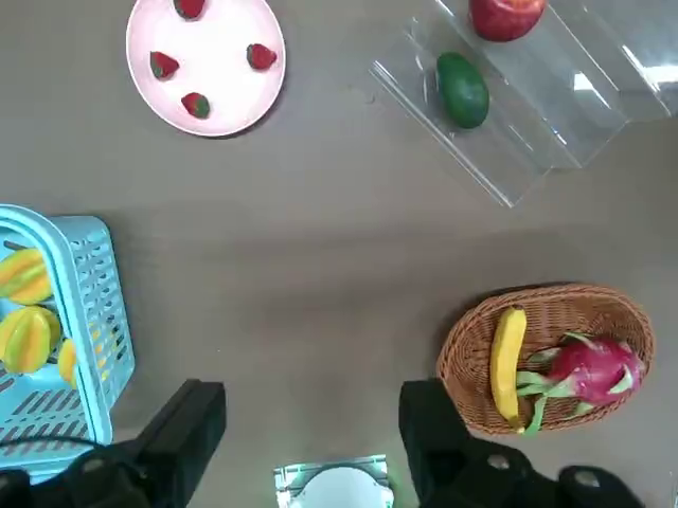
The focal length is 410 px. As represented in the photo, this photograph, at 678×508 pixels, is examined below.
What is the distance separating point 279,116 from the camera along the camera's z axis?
565 mm

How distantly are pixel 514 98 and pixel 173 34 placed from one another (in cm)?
46.9

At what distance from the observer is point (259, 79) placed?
0.542 meters

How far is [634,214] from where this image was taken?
2.116 ft

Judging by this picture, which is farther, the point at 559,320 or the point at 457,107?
the point at 559,320

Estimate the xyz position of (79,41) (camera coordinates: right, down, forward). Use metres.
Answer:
(-0.337, -0.279, 0.522)

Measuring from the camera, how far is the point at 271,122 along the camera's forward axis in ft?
1.857

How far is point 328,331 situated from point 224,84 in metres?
0.390

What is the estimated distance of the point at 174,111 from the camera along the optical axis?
0.540 metres

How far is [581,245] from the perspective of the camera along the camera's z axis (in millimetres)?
651

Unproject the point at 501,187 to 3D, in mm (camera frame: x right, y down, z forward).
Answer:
(240, -106, 616)

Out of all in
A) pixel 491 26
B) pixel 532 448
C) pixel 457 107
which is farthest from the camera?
pixel 532 448

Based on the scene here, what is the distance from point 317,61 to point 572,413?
2.205 ft

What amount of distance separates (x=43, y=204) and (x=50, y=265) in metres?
0.214

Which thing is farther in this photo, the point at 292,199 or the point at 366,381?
the point at 366,381

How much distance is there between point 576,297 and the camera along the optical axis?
638 millimetres

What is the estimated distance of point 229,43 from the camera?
0.530 meters

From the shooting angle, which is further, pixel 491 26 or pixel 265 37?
pixel 265 37

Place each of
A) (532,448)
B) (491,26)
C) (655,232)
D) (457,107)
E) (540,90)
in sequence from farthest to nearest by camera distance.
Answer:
(532,448) > (655,232) > (540,90) > (457,107) > (491,26)

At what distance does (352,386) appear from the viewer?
0.680 metres

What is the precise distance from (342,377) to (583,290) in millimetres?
394

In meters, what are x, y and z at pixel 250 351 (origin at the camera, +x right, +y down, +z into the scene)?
(-0.145, 0.148, 0.648)

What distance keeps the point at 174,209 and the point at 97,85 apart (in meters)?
0.185
